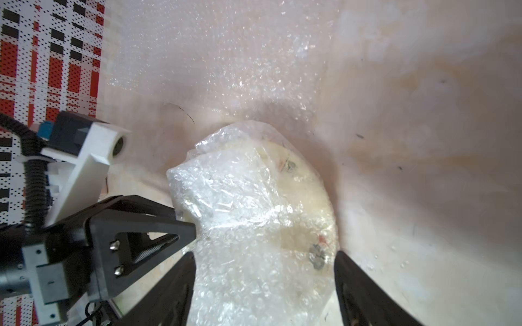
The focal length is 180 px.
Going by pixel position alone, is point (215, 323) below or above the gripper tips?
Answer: Below.
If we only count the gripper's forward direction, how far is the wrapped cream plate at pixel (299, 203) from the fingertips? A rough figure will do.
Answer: 2 inches.
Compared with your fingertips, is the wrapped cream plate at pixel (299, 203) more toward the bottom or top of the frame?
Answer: Top.
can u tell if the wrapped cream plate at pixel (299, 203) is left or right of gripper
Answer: Right.
